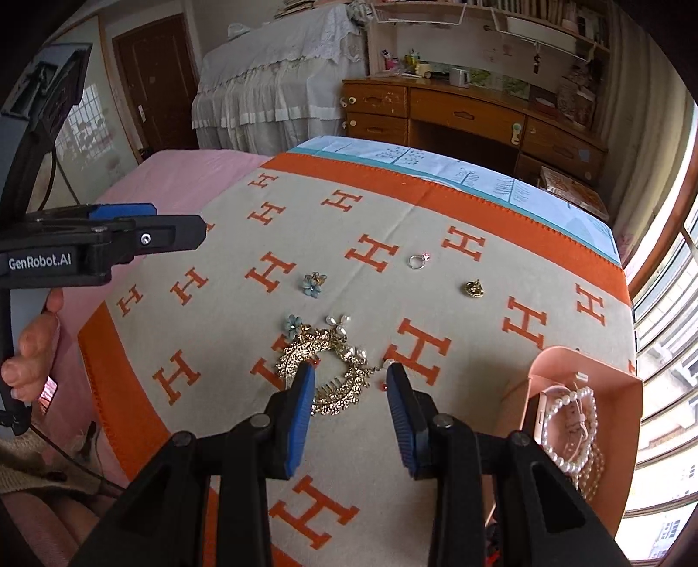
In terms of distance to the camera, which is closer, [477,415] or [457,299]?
[477,415]

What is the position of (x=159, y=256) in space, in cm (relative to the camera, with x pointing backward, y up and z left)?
(-32.7, 6.7, 28.9)

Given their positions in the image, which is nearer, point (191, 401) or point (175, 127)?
point (191, 401)

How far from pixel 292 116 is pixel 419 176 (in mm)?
1169

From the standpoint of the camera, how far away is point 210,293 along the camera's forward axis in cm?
26.9

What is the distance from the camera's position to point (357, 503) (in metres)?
0.14

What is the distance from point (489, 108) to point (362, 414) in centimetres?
109.9

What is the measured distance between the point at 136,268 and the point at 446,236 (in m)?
0.45

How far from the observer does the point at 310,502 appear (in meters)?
0.14

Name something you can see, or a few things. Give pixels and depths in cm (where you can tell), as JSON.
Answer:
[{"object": "gold charm", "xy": [473, 289], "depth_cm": 23.7}, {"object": "orange-and-beige H-pattern blanket", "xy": [388, 438]}, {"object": "pink tray", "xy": [562, 362], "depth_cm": 15.2}, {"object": "silver ring", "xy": [417, 261]}, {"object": "gold hair comb", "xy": [325, 371], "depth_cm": 20.6}]

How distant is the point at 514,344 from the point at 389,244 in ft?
0.55

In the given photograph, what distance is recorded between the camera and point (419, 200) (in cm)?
33.9

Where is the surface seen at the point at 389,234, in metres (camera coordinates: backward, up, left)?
(-0.299, 0.076, -0.045)

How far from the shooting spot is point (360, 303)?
0.24 m

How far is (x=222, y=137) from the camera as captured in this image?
1.55 metres

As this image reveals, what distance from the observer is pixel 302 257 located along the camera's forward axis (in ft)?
0.94

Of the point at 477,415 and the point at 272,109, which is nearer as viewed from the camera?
the point at 477,415

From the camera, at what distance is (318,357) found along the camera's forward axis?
0.21m
